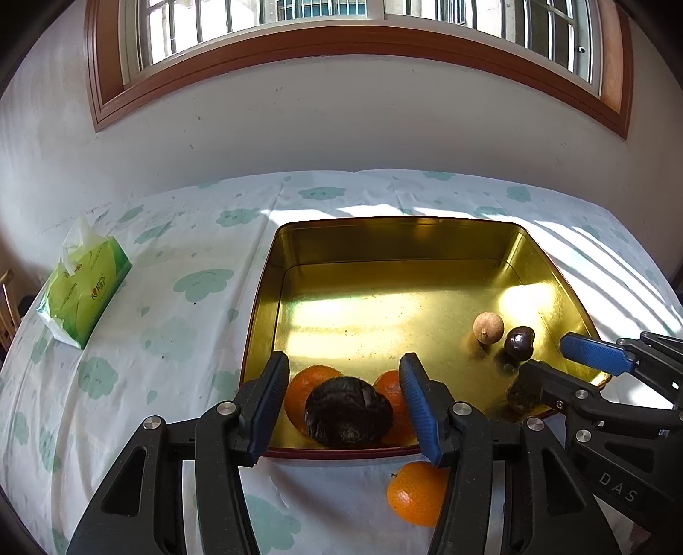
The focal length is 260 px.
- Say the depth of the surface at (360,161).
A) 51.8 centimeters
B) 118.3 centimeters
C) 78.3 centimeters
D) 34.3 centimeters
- A
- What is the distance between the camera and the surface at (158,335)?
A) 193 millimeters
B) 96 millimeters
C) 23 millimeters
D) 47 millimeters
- A
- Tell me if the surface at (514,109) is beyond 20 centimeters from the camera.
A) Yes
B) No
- A
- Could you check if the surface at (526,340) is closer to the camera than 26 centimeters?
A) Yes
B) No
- A
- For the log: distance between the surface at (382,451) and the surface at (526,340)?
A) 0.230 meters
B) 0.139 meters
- B
